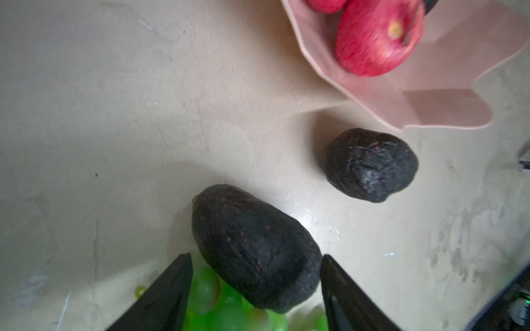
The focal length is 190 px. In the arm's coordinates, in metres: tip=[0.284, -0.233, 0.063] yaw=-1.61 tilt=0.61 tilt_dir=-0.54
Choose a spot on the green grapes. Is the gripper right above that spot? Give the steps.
Green grapes: at (227, 315)
Going straight down, the gripper lands at: (252, 265)
Offset right in the picture ~ -0.013 m
Offset up in the picture ~ -0.022 m
Picture right, in the arm's axes = (cos(yaw), sin(yaw)) = (cos(-1.61), sin(-1.61)) = (-0.039, -0.999)
Picture up, in the arm's axes = (-sin(yaw), cos(yaw)) = (0.999, -0.039)
Move = offset right * picture right + offset up * picture up = -0.013 * (-0.039, -0.999) + (-0.022) * (0.999, -0.039) = (-0.021, 0.014) m
Goal = tip + move = (0.284, -0.233) + (-0.021, 0.014) = (0.263, -0.219) m
Distance to move = sqrt((-0.021)**2 + 0.014**2) = 0.025 m
Lined up (within 0.02 m)? 0.025 >= 0.02, so no
